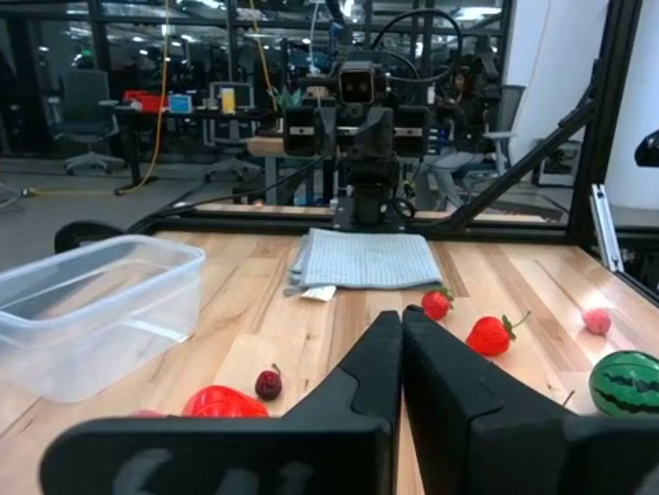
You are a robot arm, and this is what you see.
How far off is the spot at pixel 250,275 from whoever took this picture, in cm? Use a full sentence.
The spot at pixel 250,275 lies at roughly 63.0 cm from the camera.
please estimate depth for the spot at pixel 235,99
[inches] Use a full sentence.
The camera is separated from the spot at pixel 235,99 by 169.7 in.
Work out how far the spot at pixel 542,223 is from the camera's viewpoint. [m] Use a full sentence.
The depth of the spot at pixel 542,223 is 0.810 m.
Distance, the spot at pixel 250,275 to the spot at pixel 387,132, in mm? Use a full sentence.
The spot at pixel 387,132 lies at a distance from the spot at pixel 250,275 of about 269 mm.
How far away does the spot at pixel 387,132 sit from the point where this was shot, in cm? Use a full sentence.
The spot at pixel 387,132 sits 56.2 cm from the camera.
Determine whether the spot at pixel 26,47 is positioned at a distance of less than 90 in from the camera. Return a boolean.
false
